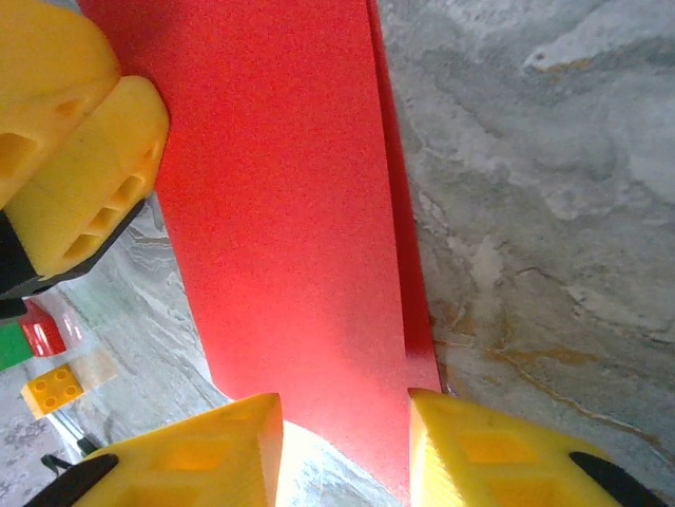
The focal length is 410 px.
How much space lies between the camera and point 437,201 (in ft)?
0.25

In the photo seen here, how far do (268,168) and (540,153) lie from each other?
6.2 centimetres

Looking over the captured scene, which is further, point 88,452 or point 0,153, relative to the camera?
point 88,452

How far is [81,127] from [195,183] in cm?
3.4

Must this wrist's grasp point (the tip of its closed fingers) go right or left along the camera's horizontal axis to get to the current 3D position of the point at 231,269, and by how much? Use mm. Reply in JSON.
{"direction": "left", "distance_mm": 34}

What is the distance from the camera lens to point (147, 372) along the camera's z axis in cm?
22.3

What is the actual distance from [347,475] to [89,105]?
0.12 m

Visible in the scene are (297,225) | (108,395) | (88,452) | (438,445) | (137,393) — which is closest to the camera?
(438,445)

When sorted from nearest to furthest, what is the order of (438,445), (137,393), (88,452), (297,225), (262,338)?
(438,445)
(297,225)
(262,338)
(137,393)
(88,452)

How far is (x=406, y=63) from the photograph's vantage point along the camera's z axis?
0.07 m

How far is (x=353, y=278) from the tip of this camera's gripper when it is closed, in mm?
30

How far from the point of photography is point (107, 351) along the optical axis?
262mm

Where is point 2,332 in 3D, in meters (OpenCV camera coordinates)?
(-0.265, 0.062, 0.321)

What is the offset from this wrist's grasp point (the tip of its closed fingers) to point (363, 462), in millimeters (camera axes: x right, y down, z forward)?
(6, 26, 29)

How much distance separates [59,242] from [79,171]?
2.1cm

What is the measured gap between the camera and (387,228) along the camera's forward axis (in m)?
0.09

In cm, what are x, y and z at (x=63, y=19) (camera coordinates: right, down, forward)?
(-5.6, -4.8, 8.4)

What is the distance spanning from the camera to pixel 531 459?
0.209ft

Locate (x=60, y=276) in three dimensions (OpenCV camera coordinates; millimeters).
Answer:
(-89, 7, 131)

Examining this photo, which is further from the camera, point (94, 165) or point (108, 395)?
point (108, 395)

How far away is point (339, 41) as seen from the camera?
76 millimetres

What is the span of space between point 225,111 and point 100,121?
40 millimetres

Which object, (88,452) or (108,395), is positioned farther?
(88,452)

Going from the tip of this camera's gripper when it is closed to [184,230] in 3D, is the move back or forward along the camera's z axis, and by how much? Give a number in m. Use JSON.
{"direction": "forward", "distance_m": 0.045}

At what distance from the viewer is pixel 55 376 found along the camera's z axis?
35.2cm

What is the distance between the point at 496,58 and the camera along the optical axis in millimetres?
61

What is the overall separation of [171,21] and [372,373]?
0.10 meters
